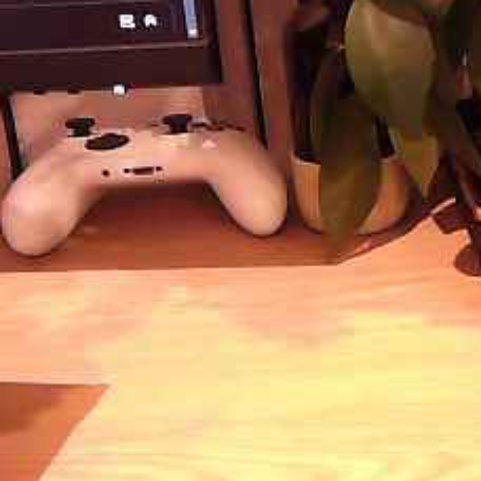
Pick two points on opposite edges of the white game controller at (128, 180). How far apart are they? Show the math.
True size ≈ 14.9 cm
Endpoints: (8, 190), (275, 168)
Apparent size = √((275 - 8)² + (190 - 168)²) = 268 px
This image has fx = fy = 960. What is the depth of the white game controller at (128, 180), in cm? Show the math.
Distance from the camera = focal length · true size / apparent size = 960 · 14.9 / 268 = 53.4 cm
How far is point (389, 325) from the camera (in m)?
0.456
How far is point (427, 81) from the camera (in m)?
0.401
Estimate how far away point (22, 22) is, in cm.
41.2
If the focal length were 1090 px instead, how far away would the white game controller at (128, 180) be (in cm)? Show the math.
Distance from the camera = focal length · true size / apparent size = 1090 · 14.9 / 268 = 60.6 cm
